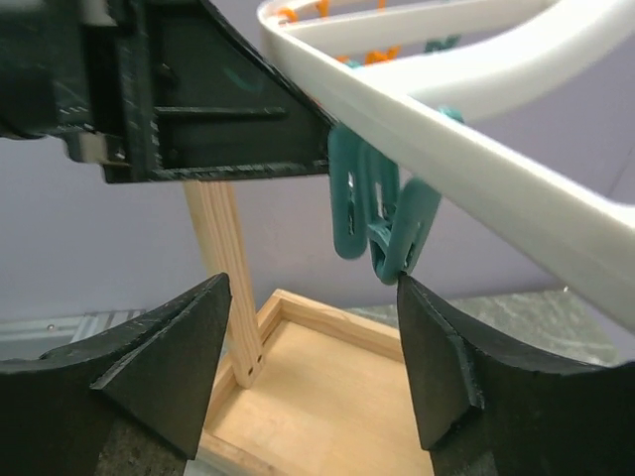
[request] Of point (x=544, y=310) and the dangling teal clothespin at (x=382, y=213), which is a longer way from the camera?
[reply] point (x=544, y=310)
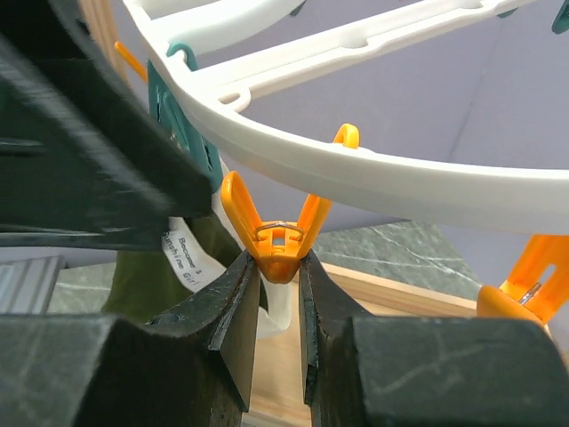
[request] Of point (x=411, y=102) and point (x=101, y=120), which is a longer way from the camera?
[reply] point (x=411, y=102)
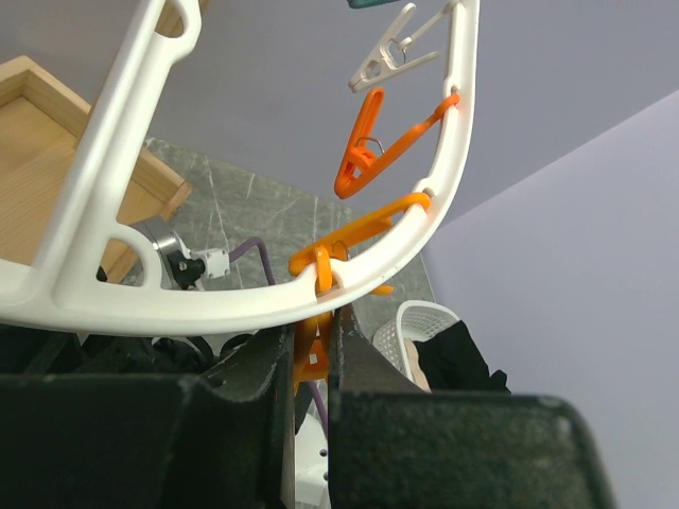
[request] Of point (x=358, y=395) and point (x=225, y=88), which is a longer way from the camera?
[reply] point (x=225, y=88)
